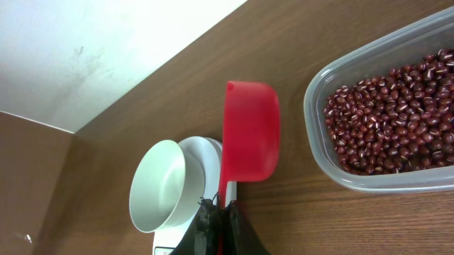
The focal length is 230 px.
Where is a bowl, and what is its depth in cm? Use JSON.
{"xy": [167, 187], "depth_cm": 35.2}
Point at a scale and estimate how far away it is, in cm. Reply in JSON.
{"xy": [202, 147], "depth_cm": 33.7}
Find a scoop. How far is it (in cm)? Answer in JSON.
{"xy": [251, 135], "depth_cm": 9.2}
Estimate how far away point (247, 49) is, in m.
0.419
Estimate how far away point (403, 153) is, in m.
0.171
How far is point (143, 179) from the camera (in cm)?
34.4
